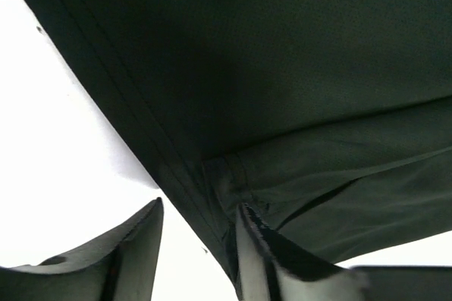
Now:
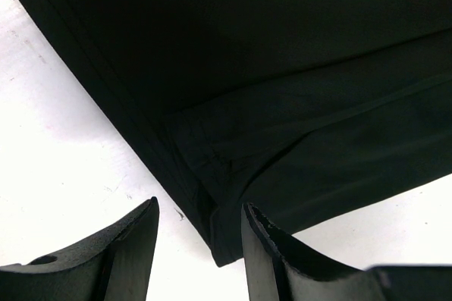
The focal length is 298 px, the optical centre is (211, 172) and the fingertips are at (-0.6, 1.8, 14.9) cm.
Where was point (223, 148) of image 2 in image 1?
[262, 193]
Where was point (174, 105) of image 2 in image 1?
[215, 148]
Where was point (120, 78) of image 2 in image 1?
[158, 119]
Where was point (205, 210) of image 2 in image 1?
[233, 250]
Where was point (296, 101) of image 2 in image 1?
[349, 148]
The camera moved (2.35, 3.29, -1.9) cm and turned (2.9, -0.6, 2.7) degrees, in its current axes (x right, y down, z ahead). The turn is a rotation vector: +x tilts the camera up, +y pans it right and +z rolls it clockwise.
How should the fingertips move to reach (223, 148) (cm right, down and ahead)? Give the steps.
Match in image 1: (262, 193)
Lens distortion: small
Corrected for the turn = (262, 193) rotated by (-2.9, 0.6, -2.7) degrees = (267, 206)
Disparity in y = 206 - 148 = 58 px
Pixels from centre = 206 - 172 = 34 px
Depth = (focal length * move down - pixels from centre * move ahead) / disparity = (298 * 3.29 - 34 * (-1.9)) / 58 = (980.42 - (-64.6)) / 58 = 1045.02 / 58 = 18.0 cm
Right of the camera = (x - centre x) * depth / focal length = (223 - 211) * 18.0 / 298 = 0.7 cm
Down from the camera = (y - centre y) * depth / focal length = (148 - 172) * 18.0 / 298 = -1.4 cm
From the fingertips = (right, down, depth) - fingertips = (0.7, -1.4, 18.0) - (-0.6, 1.8, 14.9) = (1.3, -3.2, 3.1) cm
If I closed now, would that point be between the fingertips? no
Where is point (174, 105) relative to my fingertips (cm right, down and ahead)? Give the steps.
Match in image 1: (215, 148)
Lens distortion: small
Corrected for the turn = (215, 148) rotated by (-2.9, 0.6, -2.7) degrees = (217, 163)
Disparity in y = 163 - 105 = 58 px
Pixels from centre = 163 - 172 = -9 px
Depth = (focal length * move down - pixels from centre * move ahead) / disparity = (298 * 3.29 - (-9) * (-1.9)) / 58 = (980.42 - 17.1) / 58 = 963.32 / 58 = 16.6 cm
Right of the camera = (x - centre x) * depth / focal length = (174 - 211) * 16.6 / 298 = -2.1 cm
Down from the camera = (y - centre y) * depth / focal length = (105 - 172) * 16.6 / 298 = -3.7 cm
From the fingertips = (right, down, depth) - fingertips = (-2.1, -3.7, 16.6) - (-0.6, 1.8, 14.9) = (-1.5, -5.5, 1.7) cm
If I closed now, would that point be between the fingertips? no
